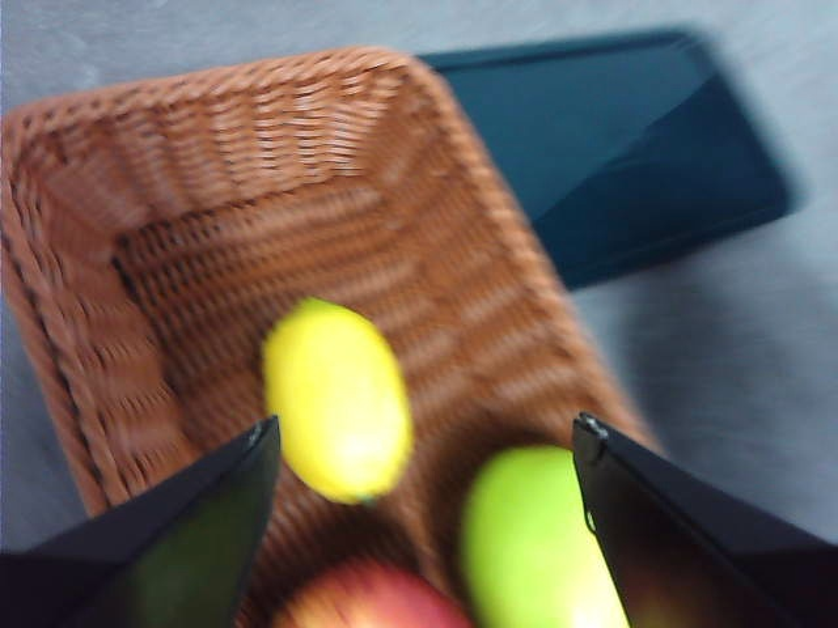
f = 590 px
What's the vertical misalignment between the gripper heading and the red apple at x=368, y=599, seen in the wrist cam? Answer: down by 8.0 cm
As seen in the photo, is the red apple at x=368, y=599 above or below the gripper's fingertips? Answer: below
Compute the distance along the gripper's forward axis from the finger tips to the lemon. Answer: about 8.1 cm
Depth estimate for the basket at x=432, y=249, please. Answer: about 30.1 cm
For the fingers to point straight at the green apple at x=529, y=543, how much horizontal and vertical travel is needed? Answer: right by 3.5 cm and down by 7.7 cm
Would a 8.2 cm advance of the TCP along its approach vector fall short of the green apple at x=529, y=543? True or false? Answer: false
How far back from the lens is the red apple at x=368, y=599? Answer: about 19.0 cm
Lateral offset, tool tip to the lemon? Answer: left by 3.4 cm
